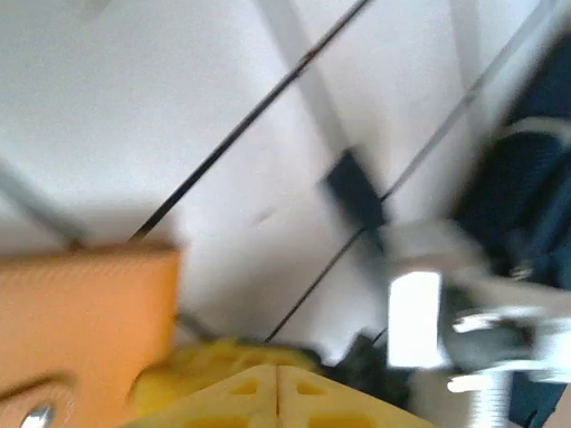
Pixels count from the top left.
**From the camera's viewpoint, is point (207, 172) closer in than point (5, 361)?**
No.

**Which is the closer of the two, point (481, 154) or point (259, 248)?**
point (259, 248)

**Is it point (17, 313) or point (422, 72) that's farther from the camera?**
point (422, 72)

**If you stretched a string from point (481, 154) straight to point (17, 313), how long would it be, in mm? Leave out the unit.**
279

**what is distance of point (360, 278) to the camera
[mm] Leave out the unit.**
255

